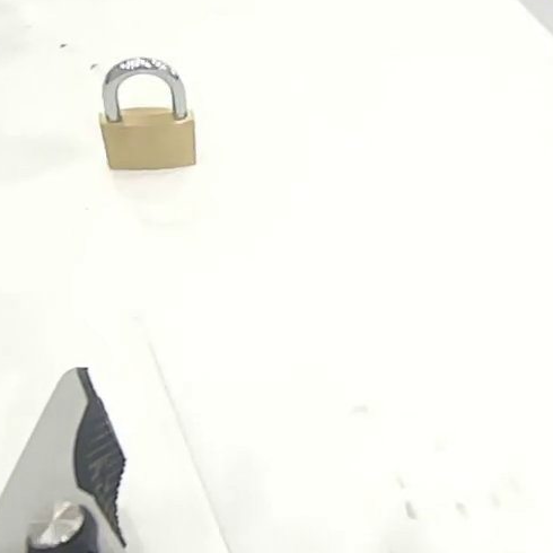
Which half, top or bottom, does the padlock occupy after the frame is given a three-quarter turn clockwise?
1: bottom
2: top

1

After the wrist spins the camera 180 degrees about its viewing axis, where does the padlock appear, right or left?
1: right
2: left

1

